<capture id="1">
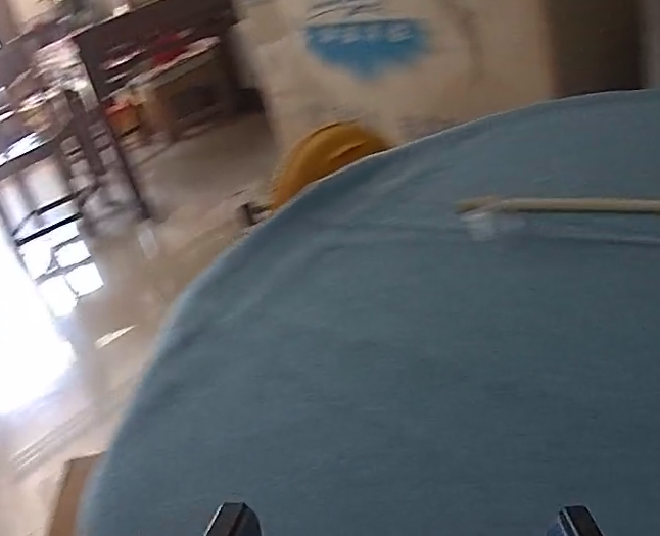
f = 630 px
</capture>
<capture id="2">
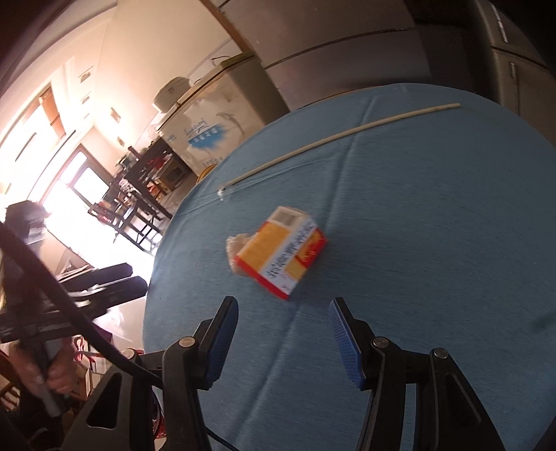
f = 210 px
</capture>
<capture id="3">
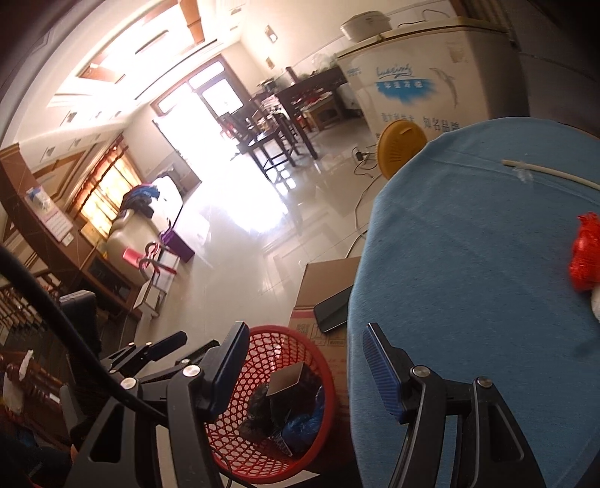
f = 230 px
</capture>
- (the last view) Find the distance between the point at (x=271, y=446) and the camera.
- 0.26 m
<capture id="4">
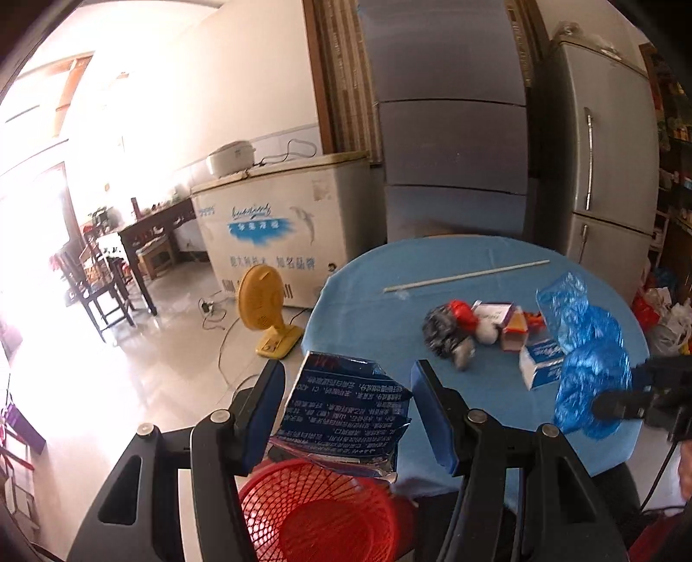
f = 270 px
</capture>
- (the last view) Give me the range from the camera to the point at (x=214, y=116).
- 1.73 m
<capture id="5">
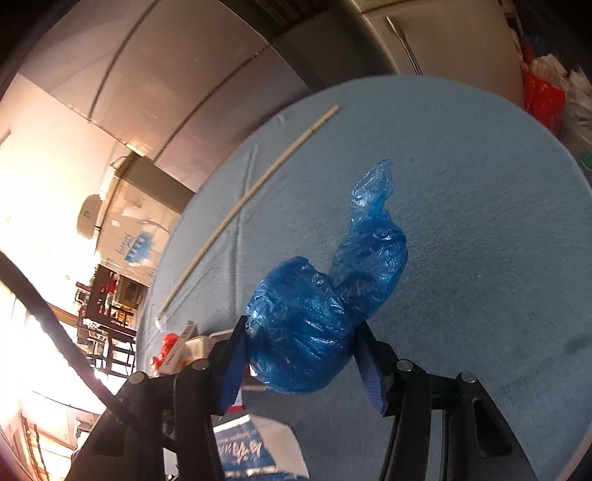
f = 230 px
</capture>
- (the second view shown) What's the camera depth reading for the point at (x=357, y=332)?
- 0.08 m
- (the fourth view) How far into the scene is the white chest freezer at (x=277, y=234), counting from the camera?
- 1.39 m
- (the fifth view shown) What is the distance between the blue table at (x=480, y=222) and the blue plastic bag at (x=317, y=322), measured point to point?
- 0.16 m
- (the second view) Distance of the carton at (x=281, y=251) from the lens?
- 0.19 m
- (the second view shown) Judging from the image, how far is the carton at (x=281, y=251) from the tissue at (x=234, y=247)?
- 0.07 m
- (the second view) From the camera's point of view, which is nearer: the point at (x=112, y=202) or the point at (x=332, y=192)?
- The point at (x=332, y=192)
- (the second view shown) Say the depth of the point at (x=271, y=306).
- 0.22 m
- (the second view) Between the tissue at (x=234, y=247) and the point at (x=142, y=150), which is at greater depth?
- The point at (x=142, y=150)
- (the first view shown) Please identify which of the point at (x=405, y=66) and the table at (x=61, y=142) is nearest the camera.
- The point at (x=405, y=66)
